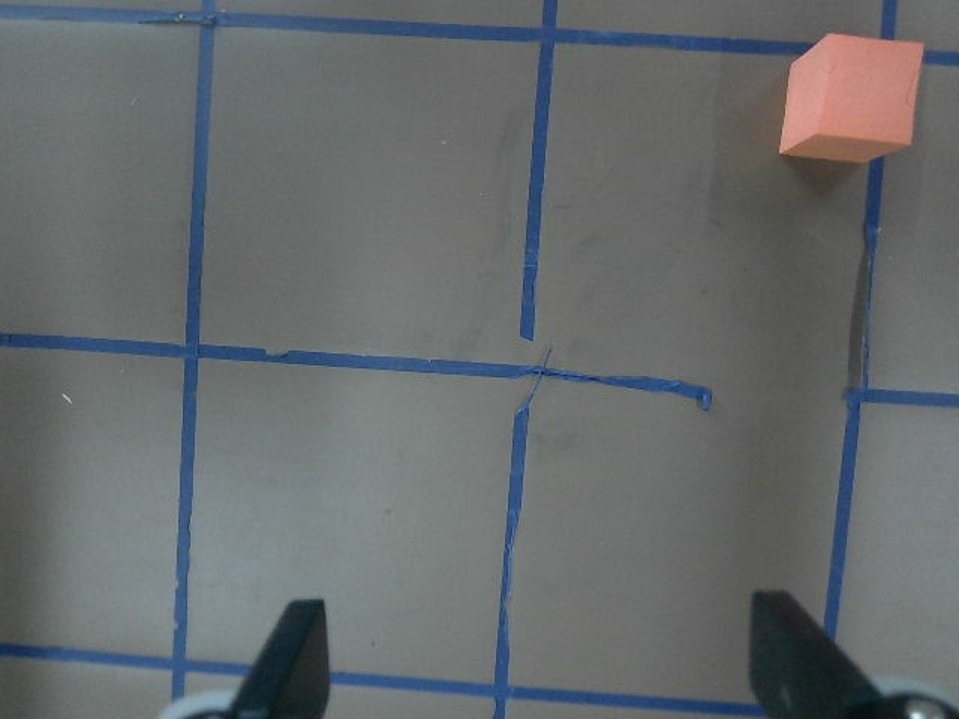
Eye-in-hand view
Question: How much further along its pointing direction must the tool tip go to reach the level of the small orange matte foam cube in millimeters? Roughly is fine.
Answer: 292

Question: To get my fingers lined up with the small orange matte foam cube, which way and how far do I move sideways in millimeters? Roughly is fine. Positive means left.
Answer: -213

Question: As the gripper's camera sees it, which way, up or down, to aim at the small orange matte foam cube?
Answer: up

